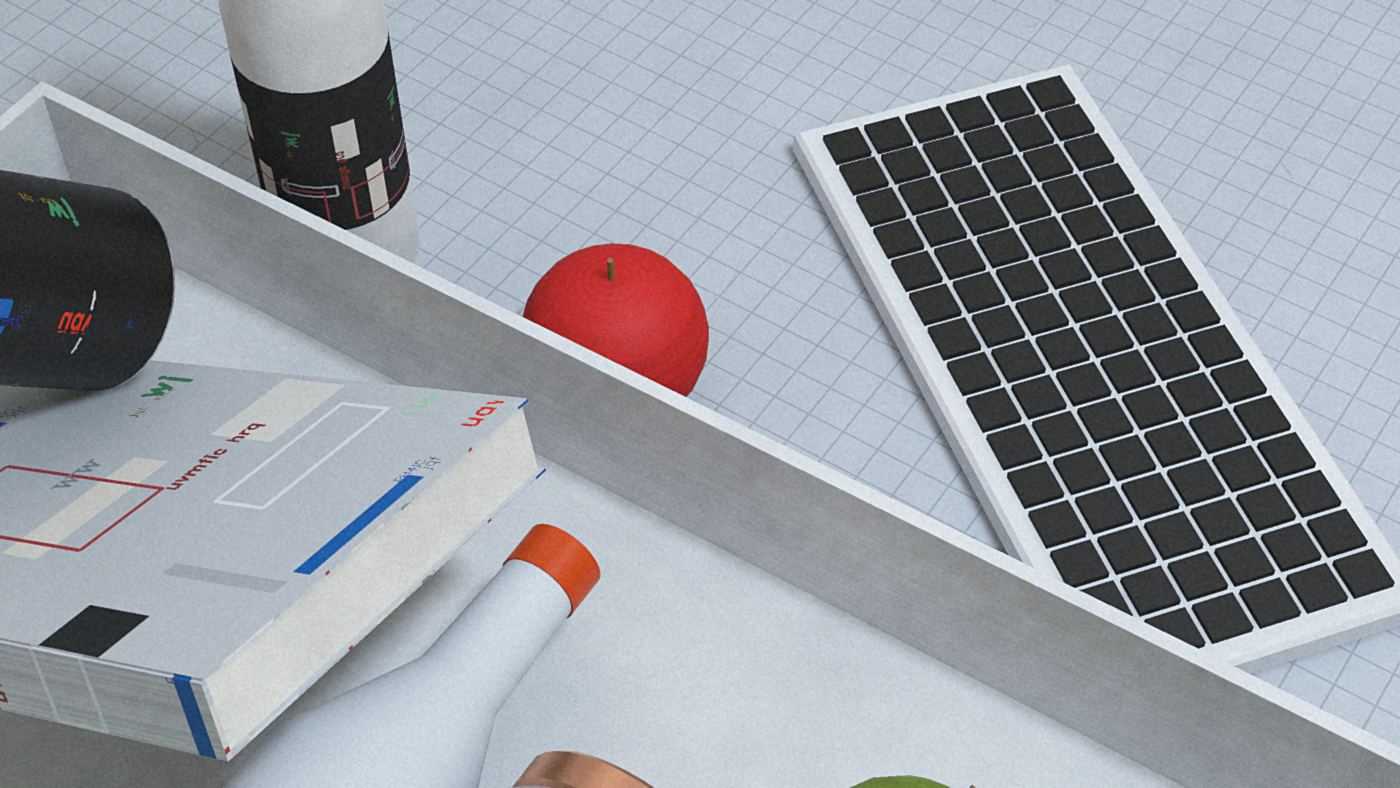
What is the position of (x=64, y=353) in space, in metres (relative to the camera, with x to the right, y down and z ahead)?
(-0.217, -0.014, 0.750)

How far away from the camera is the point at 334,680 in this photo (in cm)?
78.4

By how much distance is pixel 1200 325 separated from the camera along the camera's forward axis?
0.868 meters

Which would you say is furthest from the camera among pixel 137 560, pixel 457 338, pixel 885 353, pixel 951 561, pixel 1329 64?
pixel 1329 64

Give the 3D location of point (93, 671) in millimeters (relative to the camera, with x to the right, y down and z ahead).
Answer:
(-174, 80, 630)

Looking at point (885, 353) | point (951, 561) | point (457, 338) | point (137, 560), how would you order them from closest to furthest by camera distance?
point (137, 560) → point (951, 561) → point (457, 338) → point (885, 353)

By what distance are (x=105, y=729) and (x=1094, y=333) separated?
16.38 inches

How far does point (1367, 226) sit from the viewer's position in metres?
0.923

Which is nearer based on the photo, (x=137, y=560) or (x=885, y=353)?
(x=137, y=560)

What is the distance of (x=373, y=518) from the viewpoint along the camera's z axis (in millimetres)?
670

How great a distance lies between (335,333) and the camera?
0.871 meters

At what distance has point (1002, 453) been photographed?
2.716 ft

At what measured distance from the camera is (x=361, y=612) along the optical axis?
2.180ft

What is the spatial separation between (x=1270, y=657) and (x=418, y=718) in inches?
11.94

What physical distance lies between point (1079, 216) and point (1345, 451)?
14.5cm

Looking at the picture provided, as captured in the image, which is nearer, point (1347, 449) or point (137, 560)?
point (137, 560)

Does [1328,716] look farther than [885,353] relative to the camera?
No

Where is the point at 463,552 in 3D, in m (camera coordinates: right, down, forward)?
(-0.088, 0.059, 0.818)

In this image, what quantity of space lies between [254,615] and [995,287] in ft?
1.202

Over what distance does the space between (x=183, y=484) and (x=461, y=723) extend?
4.71 inches

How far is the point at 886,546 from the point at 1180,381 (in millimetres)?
164

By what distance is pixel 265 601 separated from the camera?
2.091ft

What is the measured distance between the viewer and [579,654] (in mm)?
790
